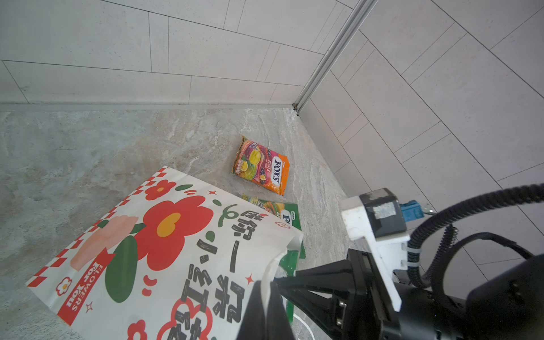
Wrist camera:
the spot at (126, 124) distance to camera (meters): 0.456
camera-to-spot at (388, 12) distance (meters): 0.542
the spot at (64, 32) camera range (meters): 0.353
